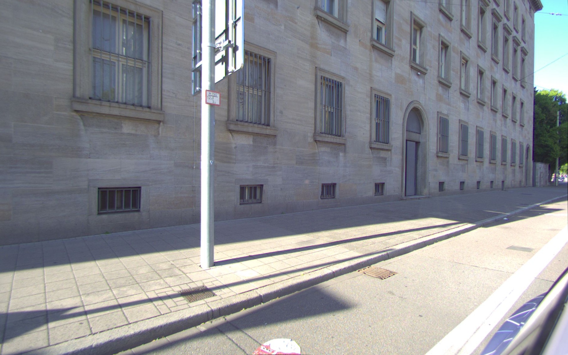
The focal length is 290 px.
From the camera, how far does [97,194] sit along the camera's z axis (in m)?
5.89

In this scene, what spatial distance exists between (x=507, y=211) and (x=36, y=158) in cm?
1481

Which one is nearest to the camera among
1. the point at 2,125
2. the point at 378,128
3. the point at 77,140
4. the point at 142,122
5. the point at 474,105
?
the point at 2,125

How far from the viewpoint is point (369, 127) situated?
1201 centimetres

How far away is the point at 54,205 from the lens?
5426 millimetres

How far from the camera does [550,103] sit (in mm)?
42683

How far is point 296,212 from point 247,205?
171 centimetres

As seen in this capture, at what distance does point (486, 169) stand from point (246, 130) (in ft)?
70.6

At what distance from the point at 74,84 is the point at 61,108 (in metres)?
0.52

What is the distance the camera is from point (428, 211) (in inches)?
408

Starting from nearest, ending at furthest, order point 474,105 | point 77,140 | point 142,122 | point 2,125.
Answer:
point 2,125 → point 77,140 → point 142,122 → point 474,105

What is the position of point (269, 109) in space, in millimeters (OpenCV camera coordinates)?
(-331, -1861, 8727)

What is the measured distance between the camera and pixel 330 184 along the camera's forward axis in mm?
10888

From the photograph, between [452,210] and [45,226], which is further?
[452,210]

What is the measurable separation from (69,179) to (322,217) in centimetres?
605

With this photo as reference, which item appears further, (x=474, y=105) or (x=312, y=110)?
(x=474, y=105)

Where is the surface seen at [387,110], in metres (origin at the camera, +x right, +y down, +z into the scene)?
(4.66, -2.66, 12.79)

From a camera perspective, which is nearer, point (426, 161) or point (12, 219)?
point (12, 219)

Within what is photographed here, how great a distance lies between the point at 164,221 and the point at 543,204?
18448 millimetres

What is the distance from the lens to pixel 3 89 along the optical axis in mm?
4963

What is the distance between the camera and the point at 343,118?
1090 cm

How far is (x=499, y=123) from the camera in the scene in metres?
24.0

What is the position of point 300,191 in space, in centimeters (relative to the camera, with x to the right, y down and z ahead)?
(66, 54, 952)
